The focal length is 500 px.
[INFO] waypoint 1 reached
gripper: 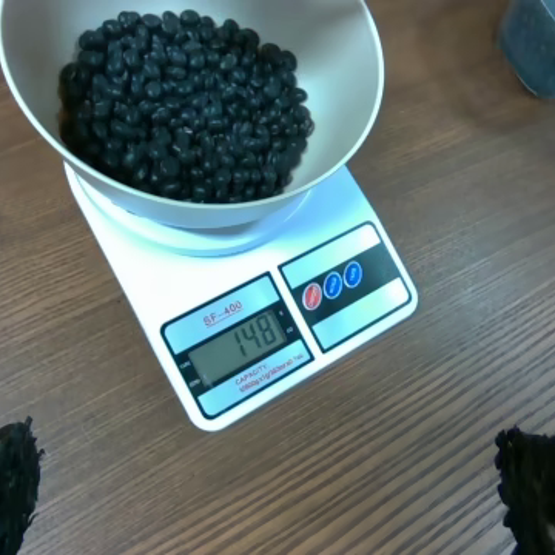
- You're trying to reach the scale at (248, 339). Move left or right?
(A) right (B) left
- (B)
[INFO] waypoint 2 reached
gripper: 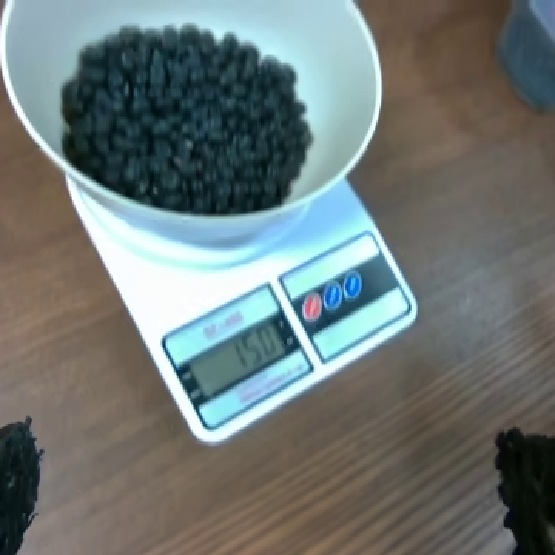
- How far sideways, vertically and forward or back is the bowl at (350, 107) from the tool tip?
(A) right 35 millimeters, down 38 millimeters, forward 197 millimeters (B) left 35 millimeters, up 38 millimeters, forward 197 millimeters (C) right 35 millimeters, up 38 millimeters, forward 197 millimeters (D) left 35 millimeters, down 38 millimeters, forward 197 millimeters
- (C)
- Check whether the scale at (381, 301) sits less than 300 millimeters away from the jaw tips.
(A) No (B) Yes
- (B)
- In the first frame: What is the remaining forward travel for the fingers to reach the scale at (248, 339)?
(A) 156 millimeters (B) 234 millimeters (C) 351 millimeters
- (A)
